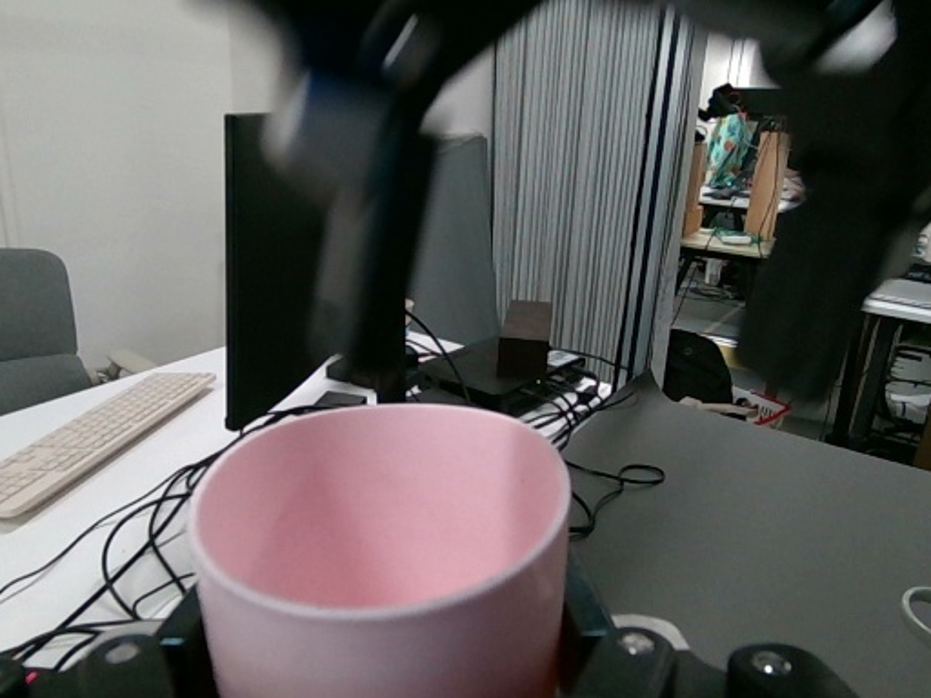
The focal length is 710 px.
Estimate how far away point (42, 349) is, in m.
1.645
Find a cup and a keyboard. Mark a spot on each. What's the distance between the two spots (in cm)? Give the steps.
Cup: pixel (377, 544), depth ≈ 15.2 cm
Keyboard: pixel (30, 477), depth ≈ 87.7 cm
Difference in the image plane ≈ 52.3 cm
Depth difference = 87.7 - 15.2 = 72.5 cm
Total distance = √(difference in the image plane² + depth difference²) = √(52.3² + 72.5²) = 89.4 cm
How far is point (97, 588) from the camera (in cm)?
71.0
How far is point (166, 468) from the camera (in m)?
0.944
